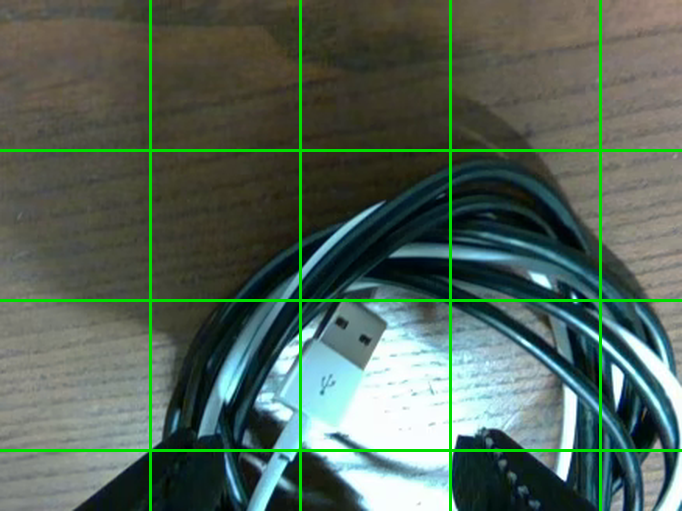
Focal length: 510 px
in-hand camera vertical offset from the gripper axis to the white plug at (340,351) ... 0.6 in up
